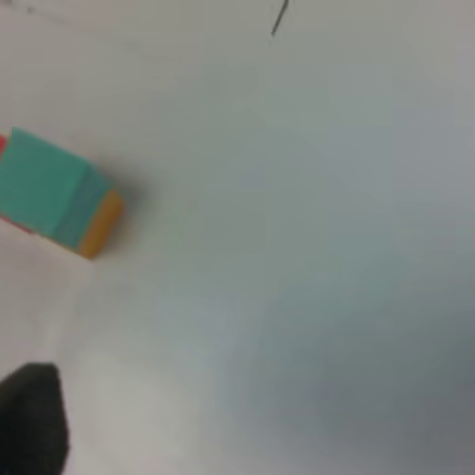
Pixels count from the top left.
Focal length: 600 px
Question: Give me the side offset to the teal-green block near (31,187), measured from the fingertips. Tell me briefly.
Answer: Roughly 11.1 centimeters left for the teal-green block near (31,187).

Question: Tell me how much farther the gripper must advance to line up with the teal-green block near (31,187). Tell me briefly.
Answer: The teal-green block near (31,187): 18.5 centimeters.

